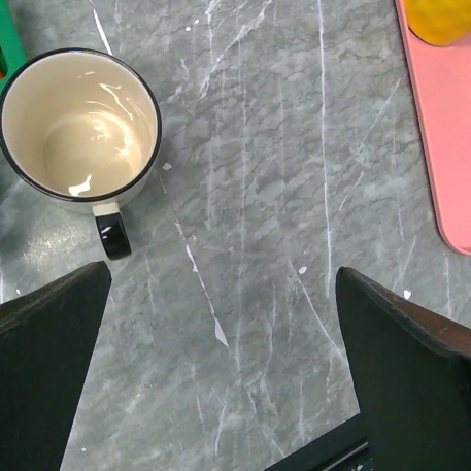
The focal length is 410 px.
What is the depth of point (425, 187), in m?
0.39
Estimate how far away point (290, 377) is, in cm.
33.3
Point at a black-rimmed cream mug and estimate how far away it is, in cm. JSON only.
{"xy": [80, 125], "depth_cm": 30.4}
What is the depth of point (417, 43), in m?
0.40
